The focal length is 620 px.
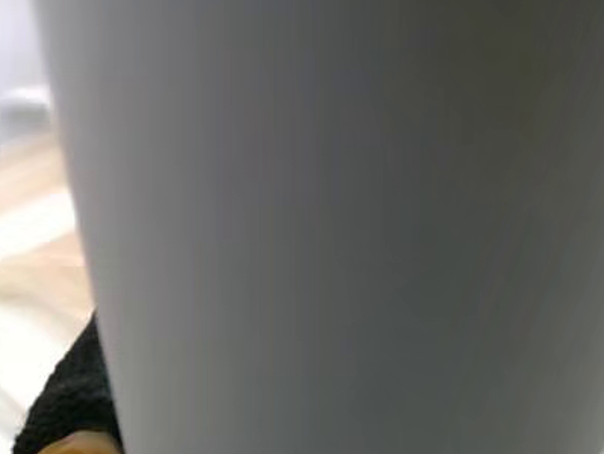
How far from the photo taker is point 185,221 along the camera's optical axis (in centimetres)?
5.1

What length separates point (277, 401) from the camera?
0.187 feet

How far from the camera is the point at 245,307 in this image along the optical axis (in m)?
0.053

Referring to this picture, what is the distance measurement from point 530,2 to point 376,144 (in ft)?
0.045

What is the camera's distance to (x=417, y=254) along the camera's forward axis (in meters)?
0.049

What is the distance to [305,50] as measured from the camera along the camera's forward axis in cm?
4.2

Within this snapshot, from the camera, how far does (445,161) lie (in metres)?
0.046

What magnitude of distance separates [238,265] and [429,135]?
0.061 feet

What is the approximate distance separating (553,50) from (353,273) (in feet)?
0.070

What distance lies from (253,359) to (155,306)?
0.035 feet

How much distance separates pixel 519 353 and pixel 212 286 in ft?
0.089

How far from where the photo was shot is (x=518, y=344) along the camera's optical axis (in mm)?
55

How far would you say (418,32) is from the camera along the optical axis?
0.042m

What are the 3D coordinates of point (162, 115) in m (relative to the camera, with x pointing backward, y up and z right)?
(-0.048, 0.009, -0.011)

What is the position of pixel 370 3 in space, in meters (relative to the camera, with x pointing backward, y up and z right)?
(-0.041, 0.015, 0.004)

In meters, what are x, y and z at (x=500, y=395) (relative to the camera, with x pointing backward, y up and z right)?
(-0.058, -0.015, 0.018)

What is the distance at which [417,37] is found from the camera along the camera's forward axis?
0.137 feet

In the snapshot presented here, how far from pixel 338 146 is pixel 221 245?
1.3 cm
